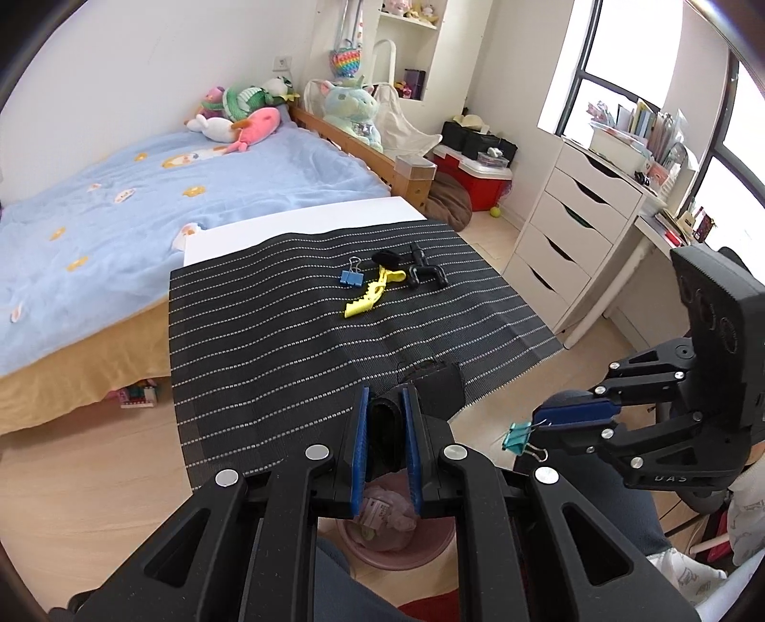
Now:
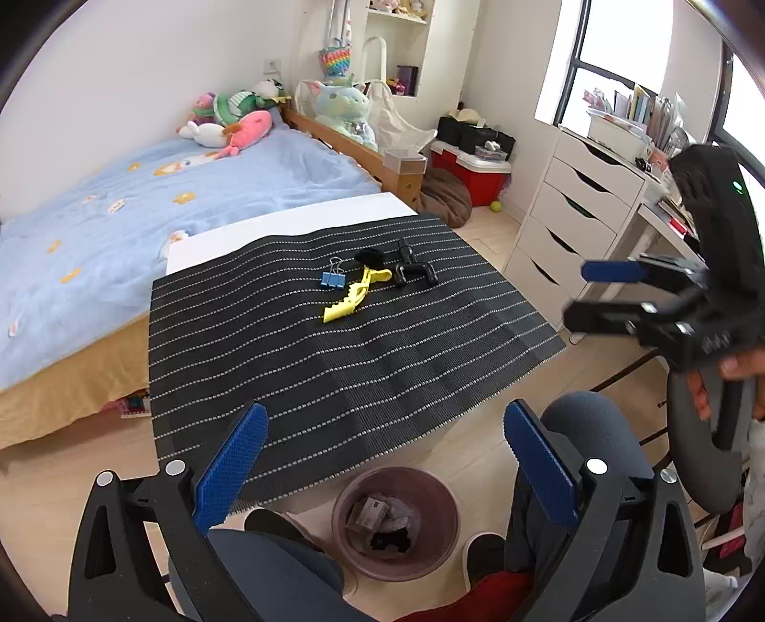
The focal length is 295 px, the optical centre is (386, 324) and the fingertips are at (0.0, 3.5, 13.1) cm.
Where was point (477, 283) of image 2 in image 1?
[483, 287]
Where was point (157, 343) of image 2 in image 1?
[177, 332]
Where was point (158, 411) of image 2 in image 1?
[181, 398]
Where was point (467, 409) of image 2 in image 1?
[475, 400]
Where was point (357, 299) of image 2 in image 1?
[375, 297]
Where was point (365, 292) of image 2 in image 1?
[382, 291]
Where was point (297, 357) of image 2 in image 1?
[320, 349]
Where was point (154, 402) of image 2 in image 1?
[175, 389]
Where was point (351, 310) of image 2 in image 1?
[369, 307]
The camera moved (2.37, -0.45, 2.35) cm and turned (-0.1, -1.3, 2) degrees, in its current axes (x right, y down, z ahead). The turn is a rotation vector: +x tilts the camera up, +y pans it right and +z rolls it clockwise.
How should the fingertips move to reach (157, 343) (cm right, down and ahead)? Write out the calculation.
In image 1: (177, 332)
Lens distortion: too large to triangulate
Depth by eye ≈ 24.0 cm
Right of the camera ≈ -24.1 cm
Down from the camera ≈ 2.1 cm
Offset = (right, down, depth) − fingertips = (-24.1, 2.1, 24.0) − (0.0, 3.5, 13.1) = (-24.1, -1.4, 10.9) cm
Is that point where the fingertips would close? no
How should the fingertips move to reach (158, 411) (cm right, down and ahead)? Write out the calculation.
In image 1: (181, 398)
Lens distortion: too large to triangulate
Depth by eye ≈ 19.7 cm
Right of the camera ≈ -20.4 cm
Down from the camera ≈ 7.8 cm
Offset = (right, down, depth) − fingertips = (-20.4, 7.8, 19.7) − (0.0, 3.5, 13.1) = (-20.4, 4.3, 6.6) cm
Is that point where the fingertips would close? no
